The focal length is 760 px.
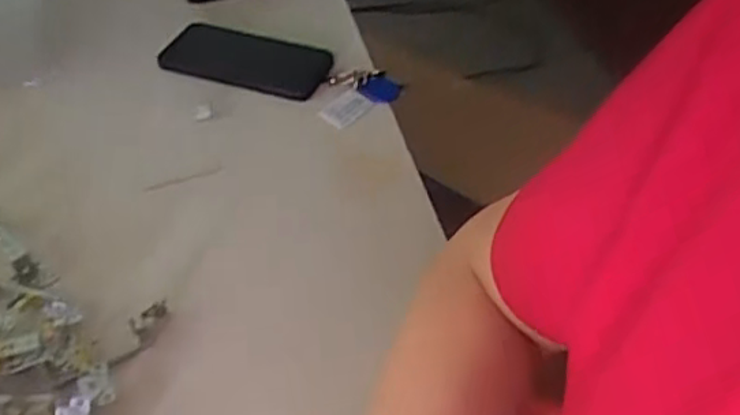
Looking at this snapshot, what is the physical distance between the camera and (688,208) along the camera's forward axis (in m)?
0.287

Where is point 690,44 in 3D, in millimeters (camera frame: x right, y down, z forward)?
(126, -64, 299)

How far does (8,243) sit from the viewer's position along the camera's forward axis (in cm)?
56.1

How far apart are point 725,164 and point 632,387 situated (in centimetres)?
9.0

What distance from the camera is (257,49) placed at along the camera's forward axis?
30.99 inches

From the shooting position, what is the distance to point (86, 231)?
32.60 inches

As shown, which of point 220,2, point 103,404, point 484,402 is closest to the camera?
point 484,402

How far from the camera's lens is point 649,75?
330mm

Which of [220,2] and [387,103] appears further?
[220,2]

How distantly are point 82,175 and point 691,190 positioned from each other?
25.77 inches

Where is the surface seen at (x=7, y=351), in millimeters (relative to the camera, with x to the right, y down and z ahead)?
(-237, 94, 497)

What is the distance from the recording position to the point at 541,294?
36.9 centimetres

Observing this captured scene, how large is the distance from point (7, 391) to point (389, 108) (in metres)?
0.431

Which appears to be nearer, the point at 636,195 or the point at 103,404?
the point at 636,195

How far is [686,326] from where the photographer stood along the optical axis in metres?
0.278

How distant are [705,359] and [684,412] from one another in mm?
21

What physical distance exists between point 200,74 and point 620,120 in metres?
0.505

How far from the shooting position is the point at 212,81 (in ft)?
2.391

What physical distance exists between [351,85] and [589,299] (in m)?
0.441

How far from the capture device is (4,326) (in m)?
0.520

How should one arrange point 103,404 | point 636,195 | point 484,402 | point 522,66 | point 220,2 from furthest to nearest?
point 522,66
point 220,2
point 103,404
point 484,402
point 636,195

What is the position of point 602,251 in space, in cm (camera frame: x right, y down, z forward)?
(10.2, 1.9, 33.2)
